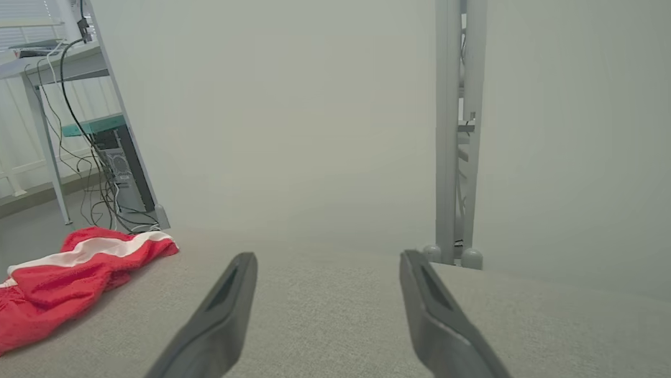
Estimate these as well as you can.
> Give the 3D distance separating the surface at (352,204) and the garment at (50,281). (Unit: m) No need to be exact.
Just about 0.56 m.
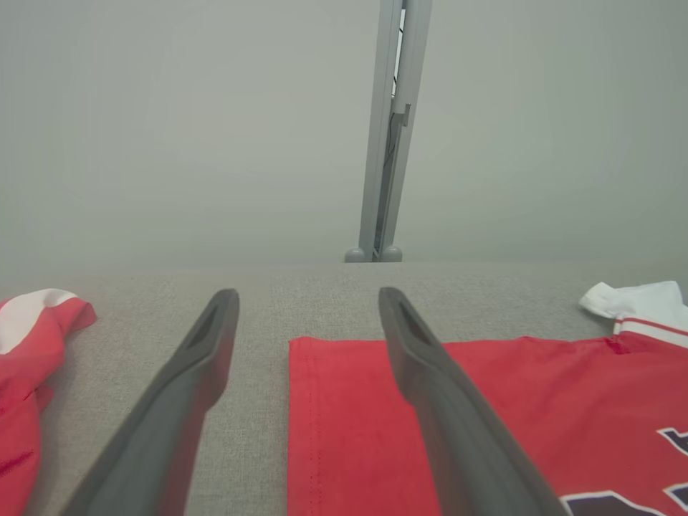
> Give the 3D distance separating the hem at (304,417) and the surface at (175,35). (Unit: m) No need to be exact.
Just about 0.56 m.
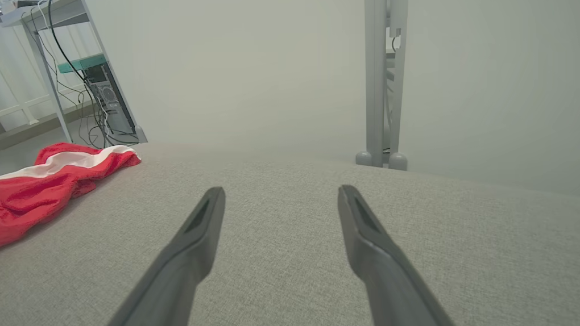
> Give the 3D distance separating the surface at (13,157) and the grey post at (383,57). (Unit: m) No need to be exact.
Just about 2.56 m.
